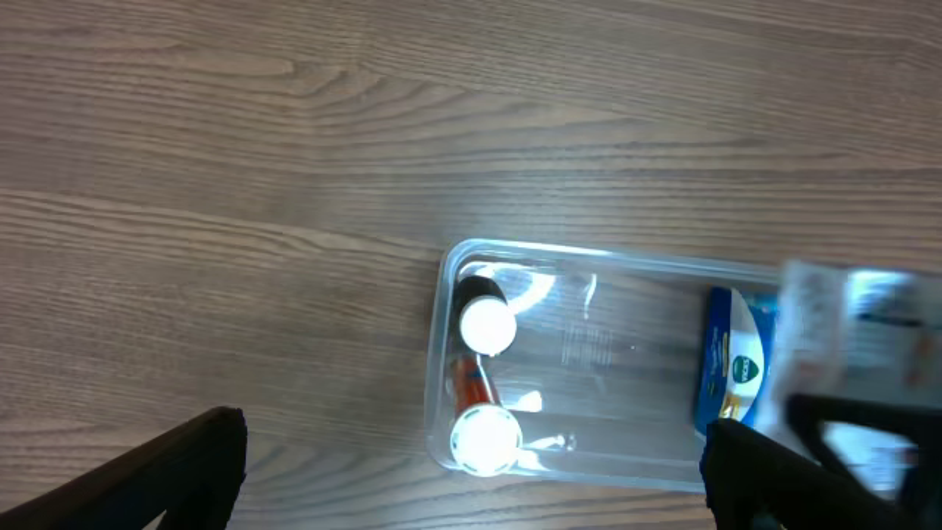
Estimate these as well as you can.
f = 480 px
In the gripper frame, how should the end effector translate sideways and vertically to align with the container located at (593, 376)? To line the gripper up with the container located at (593, 376) in its own frame, it should move 0.093 m right and 0.167 m down.
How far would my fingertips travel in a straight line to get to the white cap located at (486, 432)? The white cap located at (486, 432) is 0.087 m away.
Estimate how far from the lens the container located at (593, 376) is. Somewhere near 0.370 m.
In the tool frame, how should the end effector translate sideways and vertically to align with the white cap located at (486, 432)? The in-plane displacement from the gripper axis to the white cap located at (486, 432) amounts to 0.006 m right and 0.061 m down.
